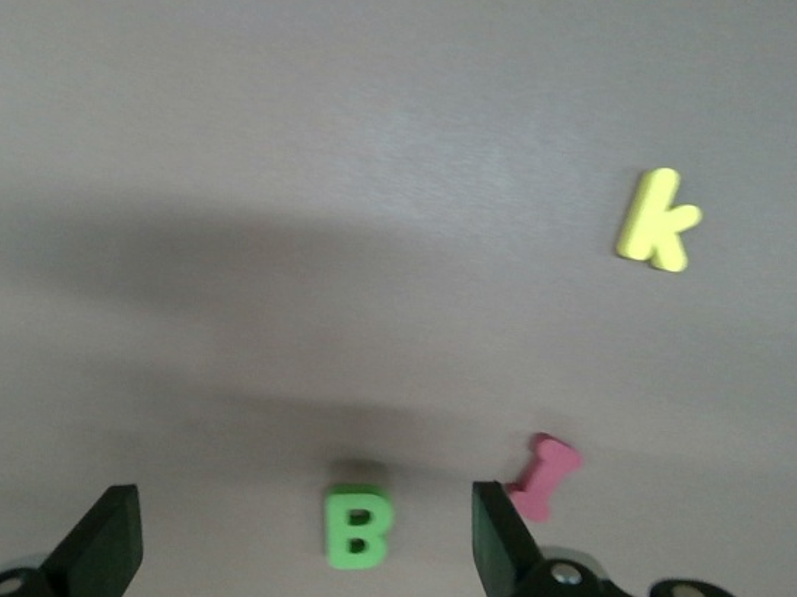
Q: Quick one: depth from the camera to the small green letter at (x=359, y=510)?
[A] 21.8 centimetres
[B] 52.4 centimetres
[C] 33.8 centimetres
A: [A] 21.8 centimetres
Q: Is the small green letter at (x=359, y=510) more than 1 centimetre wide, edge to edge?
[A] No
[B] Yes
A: [B] Yes
